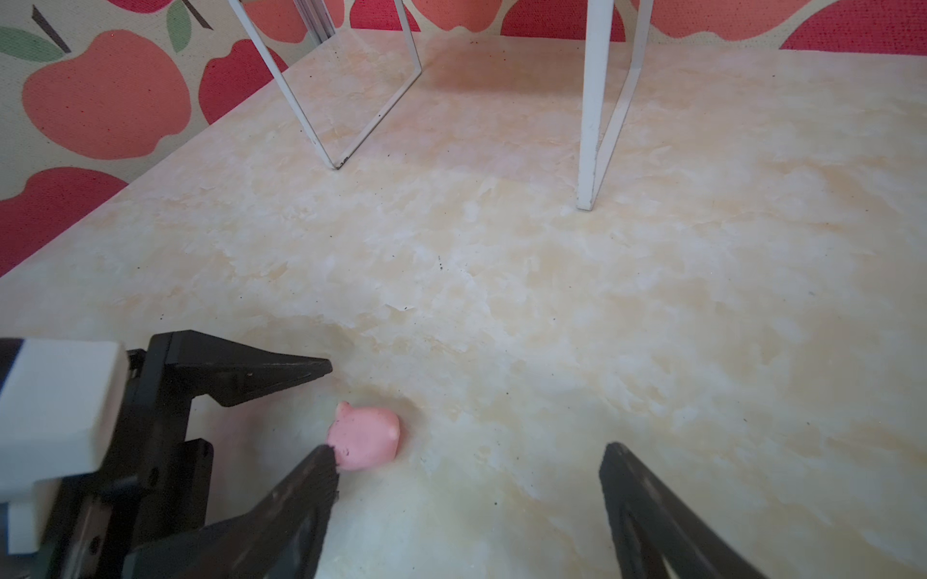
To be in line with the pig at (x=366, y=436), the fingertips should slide six centimetres left.
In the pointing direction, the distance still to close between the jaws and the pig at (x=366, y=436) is seven centimetres.
